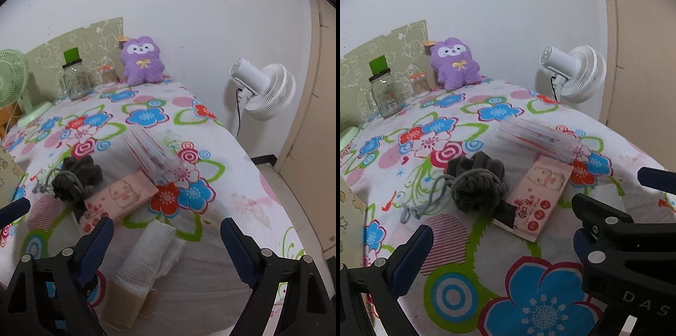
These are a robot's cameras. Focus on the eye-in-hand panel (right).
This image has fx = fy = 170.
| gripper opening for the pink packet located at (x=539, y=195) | 3.9 cm |
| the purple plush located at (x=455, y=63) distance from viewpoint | 41.0 cm |
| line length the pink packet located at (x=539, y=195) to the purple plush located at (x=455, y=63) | 47.5 cm |
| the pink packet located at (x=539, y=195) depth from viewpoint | 14.5 cm |
